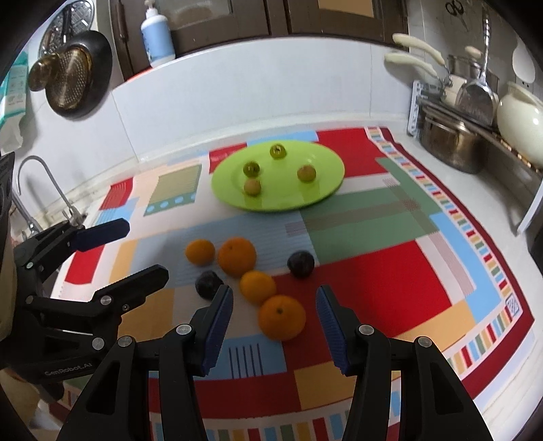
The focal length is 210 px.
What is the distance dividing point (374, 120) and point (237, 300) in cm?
50.6

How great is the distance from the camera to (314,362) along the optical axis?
0.154 m

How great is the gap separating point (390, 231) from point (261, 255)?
0.167m

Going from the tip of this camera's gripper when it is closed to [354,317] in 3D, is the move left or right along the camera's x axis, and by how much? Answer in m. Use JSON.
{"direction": "right", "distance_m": 0.035}

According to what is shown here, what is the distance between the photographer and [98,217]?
34.3cm

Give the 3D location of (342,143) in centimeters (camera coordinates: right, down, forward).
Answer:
(14.7, -19.5, 40.7)

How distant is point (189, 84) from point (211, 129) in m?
0.120

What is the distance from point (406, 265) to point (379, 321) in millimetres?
78

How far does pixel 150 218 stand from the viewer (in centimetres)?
31.9

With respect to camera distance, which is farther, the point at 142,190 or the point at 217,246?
the point at 142,190

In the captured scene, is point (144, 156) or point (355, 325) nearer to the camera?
point (355, 325)

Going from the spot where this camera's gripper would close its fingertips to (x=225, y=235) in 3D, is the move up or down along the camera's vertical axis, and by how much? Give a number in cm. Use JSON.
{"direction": "up", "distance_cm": 3.4}

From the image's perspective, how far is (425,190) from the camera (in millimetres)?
288

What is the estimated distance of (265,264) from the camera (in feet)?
0.758

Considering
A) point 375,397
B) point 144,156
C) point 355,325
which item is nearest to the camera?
point 375,397

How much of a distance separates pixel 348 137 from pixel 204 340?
47.6 cm

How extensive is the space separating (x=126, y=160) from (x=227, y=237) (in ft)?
1.285

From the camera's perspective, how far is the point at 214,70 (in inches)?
12.34

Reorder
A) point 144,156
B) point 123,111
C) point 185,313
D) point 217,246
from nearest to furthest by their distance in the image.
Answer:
1. point 185,313
2. point 217,246
3. point 123,111
4. point 144,156

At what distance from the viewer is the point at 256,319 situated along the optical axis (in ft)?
0.617

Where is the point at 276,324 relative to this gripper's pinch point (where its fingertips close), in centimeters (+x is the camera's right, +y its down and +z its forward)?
(0.0, 3.5, 2.4)

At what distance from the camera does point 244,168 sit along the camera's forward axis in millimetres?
337

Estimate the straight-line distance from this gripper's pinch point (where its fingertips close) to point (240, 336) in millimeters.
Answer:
84

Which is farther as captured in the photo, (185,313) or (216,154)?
(216,154)

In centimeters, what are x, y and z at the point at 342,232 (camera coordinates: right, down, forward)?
(8.4, -0.2, 25.0)

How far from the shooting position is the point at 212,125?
0.405 metres

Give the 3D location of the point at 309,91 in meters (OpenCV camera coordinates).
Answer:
(0.076, -0.313, 0.380)
